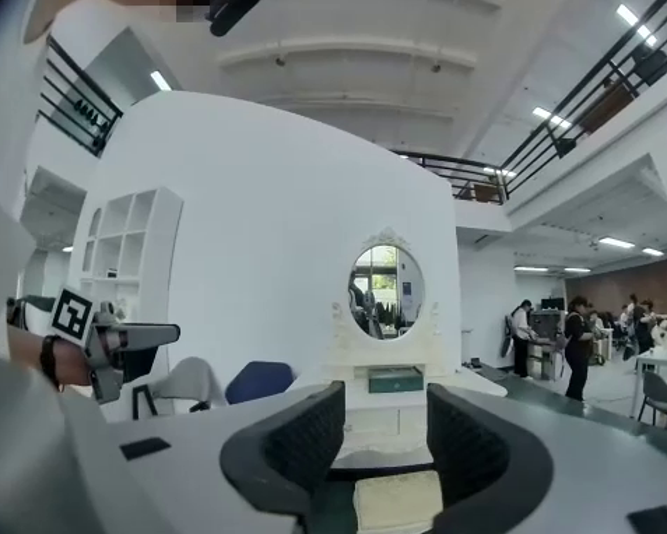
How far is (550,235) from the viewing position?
8.462 ft

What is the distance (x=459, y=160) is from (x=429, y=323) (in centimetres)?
346.3

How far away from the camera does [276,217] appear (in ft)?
4.361

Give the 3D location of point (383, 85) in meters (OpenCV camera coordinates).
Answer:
(0.958, -4.274, 4.017)

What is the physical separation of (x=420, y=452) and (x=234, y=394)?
1.201 m

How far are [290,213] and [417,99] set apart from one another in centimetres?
526.3

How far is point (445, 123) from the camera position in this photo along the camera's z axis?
4539mm

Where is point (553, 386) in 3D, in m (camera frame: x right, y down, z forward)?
(3.857, 2.193, 2.156)

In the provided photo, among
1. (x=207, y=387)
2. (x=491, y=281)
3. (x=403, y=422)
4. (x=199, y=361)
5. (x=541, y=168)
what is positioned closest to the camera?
(x=403, y=422)

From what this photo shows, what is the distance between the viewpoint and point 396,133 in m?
5.160

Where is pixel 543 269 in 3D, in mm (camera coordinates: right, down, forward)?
(5497, -23, 3878)

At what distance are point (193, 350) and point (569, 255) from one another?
7.303 metres

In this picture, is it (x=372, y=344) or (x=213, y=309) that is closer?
(x=372, y=344)

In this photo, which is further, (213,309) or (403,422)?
(213,309)

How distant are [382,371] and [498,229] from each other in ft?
10.357

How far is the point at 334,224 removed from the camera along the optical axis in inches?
50.76

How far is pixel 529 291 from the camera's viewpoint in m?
3.934

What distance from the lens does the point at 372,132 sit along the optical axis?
207.09 inches

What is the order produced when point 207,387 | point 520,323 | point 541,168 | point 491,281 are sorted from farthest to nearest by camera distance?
point 491,281 → point 520,323 → point 541,168 → point 207,387

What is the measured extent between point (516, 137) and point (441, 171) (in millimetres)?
2943

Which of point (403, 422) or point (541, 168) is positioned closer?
point (403, 422)

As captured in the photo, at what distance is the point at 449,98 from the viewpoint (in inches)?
152.76

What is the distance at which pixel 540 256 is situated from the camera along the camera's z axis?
12.524 ft
